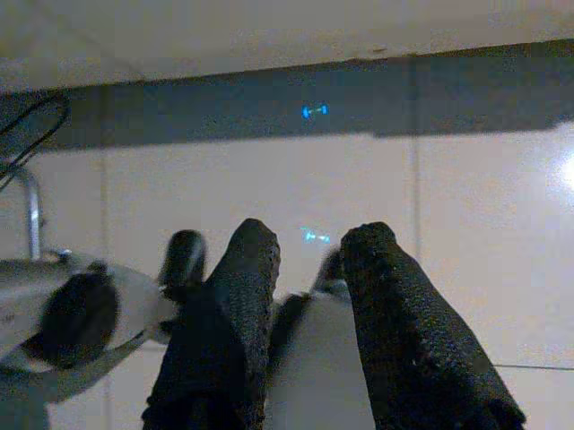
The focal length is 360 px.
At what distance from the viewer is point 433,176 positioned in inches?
22.65

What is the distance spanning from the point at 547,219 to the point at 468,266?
137 mm

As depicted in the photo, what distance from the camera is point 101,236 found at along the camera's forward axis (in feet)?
2.166

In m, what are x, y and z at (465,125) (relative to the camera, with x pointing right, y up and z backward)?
(0.284, 0.134, -0.569)

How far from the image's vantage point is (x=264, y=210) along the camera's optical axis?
0.618 m

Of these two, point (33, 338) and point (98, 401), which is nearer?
point (33, 338)

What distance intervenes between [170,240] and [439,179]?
465mm

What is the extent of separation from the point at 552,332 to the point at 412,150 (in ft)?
1.149

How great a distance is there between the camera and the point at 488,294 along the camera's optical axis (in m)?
0.560

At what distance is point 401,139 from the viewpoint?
1.916 feet

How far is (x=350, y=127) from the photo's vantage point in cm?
59.7

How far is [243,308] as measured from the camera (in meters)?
0.065

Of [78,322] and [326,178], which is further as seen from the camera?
[326,178]

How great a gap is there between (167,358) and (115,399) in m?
0.729

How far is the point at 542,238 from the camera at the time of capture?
0.549 meters

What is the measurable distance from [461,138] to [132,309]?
0.529 metres

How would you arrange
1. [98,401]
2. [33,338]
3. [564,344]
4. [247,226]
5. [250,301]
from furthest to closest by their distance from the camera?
[98,401]
[564,344]
[33,338]
[247,226]
[250,301]

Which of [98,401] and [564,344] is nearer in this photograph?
[564,344]

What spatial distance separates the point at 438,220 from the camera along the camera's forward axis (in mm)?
573

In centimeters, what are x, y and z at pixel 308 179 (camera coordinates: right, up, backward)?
(3.6, 5.1, -60.6)

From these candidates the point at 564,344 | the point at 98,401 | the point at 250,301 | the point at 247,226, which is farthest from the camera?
the point at 98,401

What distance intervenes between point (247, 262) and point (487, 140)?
59.8cm

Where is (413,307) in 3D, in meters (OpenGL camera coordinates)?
(0.022, -0.017, -0.064)
